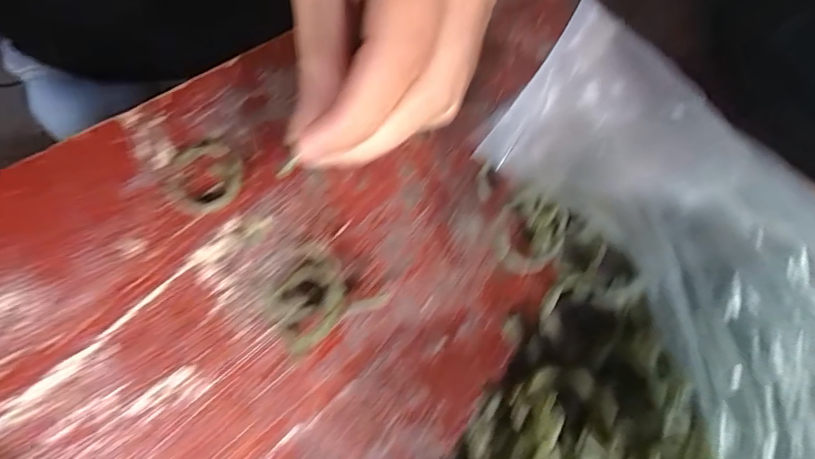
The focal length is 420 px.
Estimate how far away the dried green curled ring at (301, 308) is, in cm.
13.0
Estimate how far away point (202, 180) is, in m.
0.142
